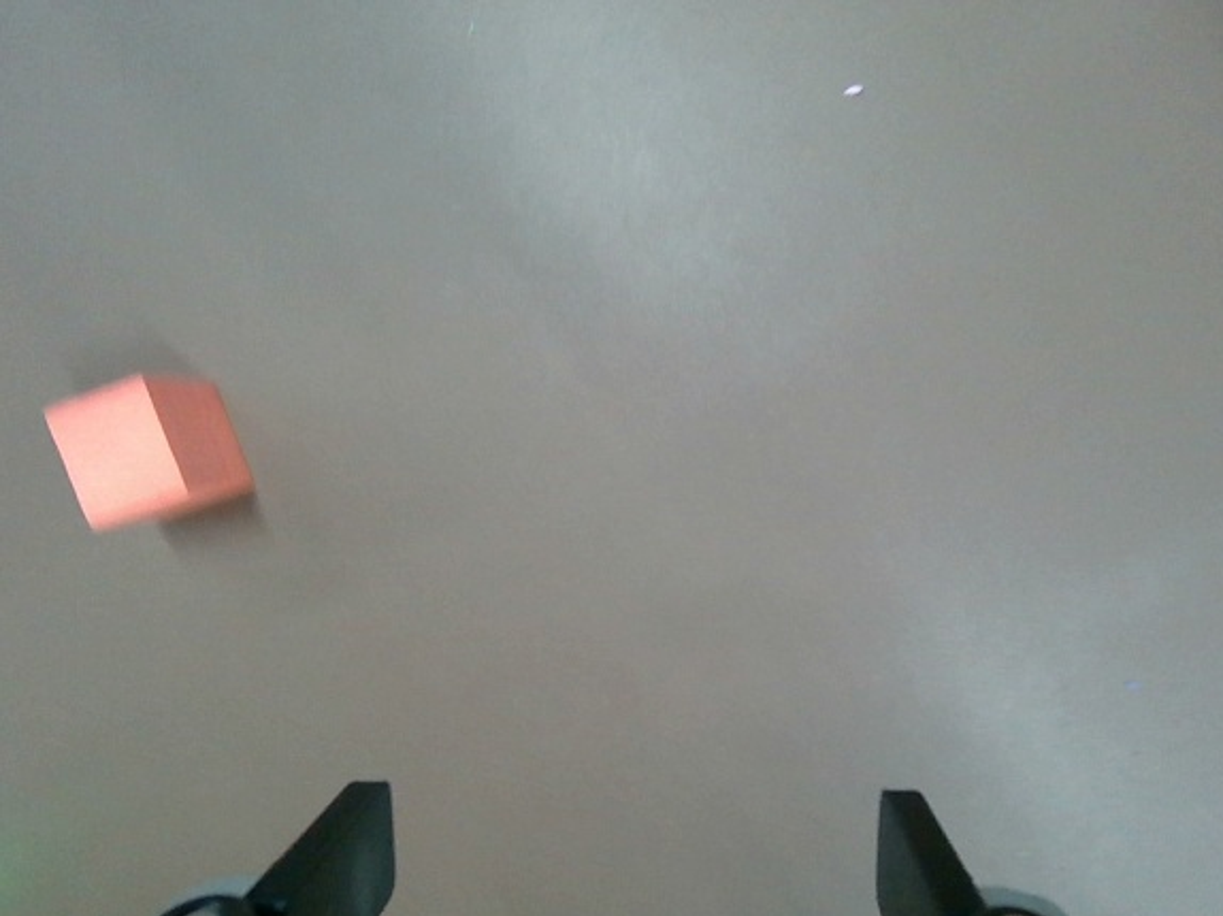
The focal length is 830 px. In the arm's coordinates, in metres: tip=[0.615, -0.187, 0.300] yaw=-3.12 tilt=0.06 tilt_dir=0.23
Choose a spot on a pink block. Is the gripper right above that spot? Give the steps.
Pink block: at (150, 448)
Going straight down, the gripper lands at: (704, 575)
Error right in the image ≈ -0.281 m
Error up in the image ≈ 0.078 m
Image right, in the arm's axes = (cos(yaw), sin(yaw)) = (cos(-3.12), sin(-3.12)) = (-1.000, -0.022)
Image up, in the arm's axes = (-sin(yaw), cos(yaw)) = (0.022, -1.000)
Move = error right × image right + error up × image up = -0.281 × (-1.000, -0.022) + 0.078 × (0.022, -1.000) = (0.283, -0.072) m
Target = tip + move = (0.615, -0.187) + (0.283, -0.072) = (0.898, -0.259) m
Distance to move = √(0.283² + (-0.072)²) = 0.292 m
Lined up (within 0.02 m)? 0.292 ≥ 0.02, so no
